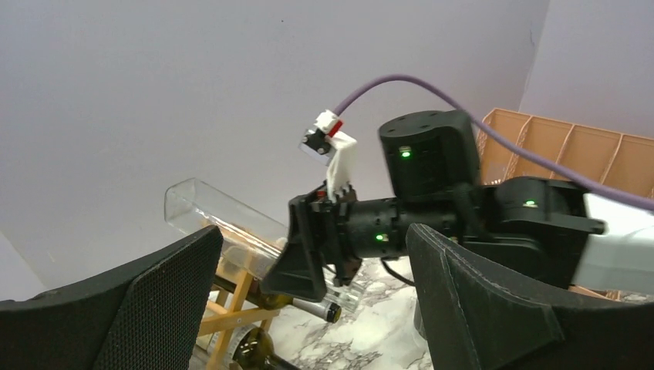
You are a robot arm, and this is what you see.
I'd like the distance from the camera to pixel 450,18. (Unit: inches)
27.6
checking depth order, the rack at 231,307 or pixel 59,307 nearer the camera?
pixel 59,307
Estimate the real-world distance between pixel 183,137 and the rack at 231,307. (Unit: inches)
13.6
Depth estimate for pixel 256,126, please. (Unit: inches)
26.6
